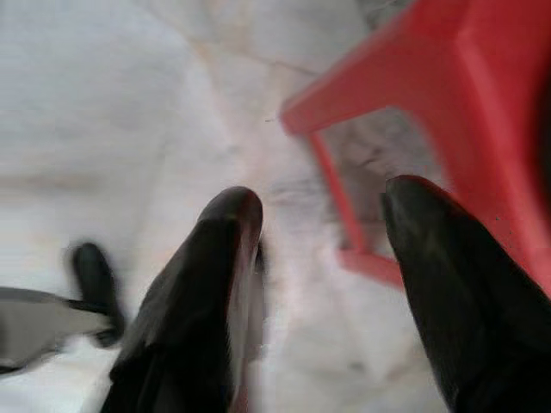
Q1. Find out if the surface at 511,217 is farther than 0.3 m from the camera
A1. No

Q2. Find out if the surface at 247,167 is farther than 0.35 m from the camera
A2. Yes

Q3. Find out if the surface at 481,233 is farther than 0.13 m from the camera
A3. No

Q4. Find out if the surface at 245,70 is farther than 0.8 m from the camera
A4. No

